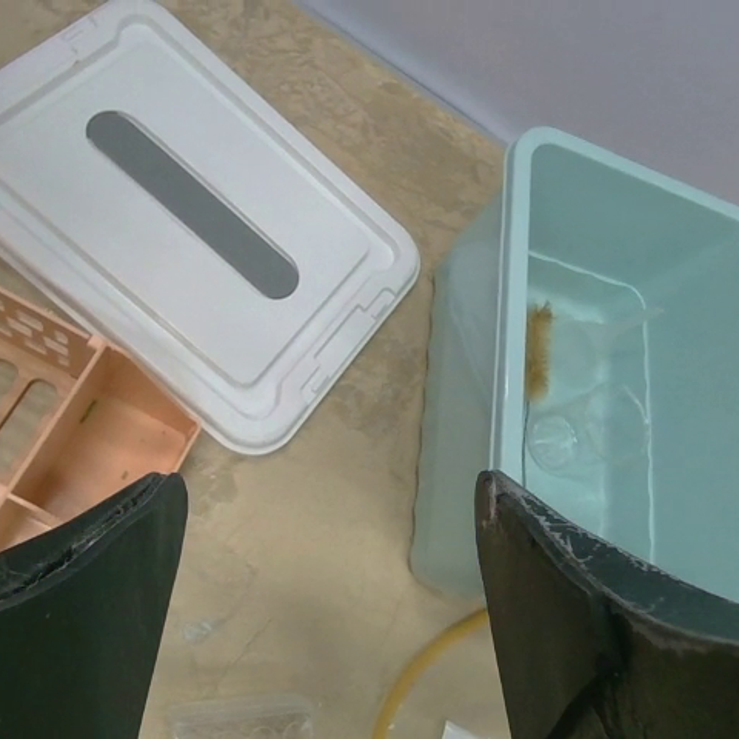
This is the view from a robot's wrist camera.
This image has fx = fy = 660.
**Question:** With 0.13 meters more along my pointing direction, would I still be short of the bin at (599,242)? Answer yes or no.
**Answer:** Yes

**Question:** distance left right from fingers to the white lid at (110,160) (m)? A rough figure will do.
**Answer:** 0.15 left

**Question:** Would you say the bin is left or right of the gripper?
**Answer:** right

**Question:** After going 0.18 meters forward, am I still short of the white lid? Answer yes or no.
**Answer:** Yes

